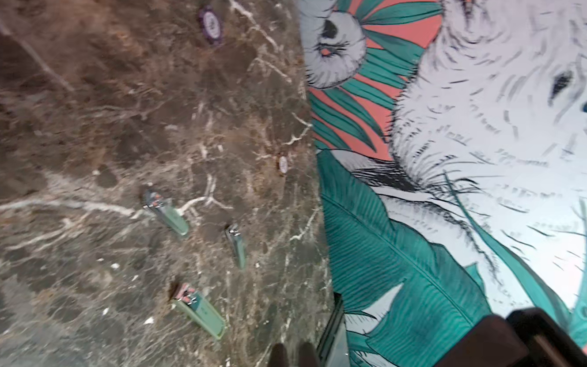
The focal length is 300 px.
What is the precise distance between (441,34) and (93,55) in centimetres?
60.5

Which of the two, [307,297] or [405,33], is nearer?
[307,297]

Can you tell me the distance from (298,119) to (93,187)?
42.5cm

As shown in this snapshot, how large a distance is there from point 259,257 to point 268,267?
1.17 inches

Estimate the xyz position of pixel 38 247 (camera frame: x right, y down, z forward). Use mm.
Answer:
(-151, 36, 174)

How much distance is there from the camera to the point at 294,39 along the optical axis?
605 mm

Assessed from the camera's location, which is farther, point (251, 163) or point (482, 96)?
point (482, 96)

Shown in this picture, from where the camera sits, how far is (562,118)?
20.93 inches

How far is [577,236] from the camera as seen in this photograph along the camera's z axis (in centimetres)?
54.4

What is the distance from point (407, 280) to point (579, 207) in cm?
34.0

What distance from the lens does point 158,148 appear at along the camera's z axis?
26.3cm

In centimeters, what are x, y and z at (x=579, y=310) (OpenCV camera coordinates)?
(54.0, 22.4, 55.7)

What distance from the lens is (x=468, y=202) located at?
2.005 ft

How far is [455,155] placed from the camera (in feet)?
2.00

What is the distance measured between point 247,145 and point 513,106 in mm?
507

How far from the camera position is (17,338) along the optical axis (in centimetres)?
16.1

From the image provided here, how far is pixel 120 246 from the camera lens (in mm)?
223

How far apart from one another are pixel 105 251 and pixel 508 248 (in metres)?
0.69

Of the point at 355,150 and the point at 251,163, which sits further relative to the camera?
the point at 355,150

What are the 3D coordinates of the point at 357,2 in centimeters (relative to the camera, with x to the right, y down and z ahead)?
(13.7, -36.3, 64.6)

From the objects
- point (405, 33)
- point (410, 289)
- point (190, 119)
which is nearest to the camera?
point (190, 119)

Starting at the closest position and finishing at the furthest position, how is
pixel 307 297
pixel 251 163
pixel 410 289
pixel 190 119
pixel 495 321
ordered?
1. pixel 495 321
2. pixel 190 119
3. pixel 251 163
4. pixel 307 297
5. pixel 410 289

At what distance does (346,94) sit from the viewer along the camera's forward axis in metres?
0.68
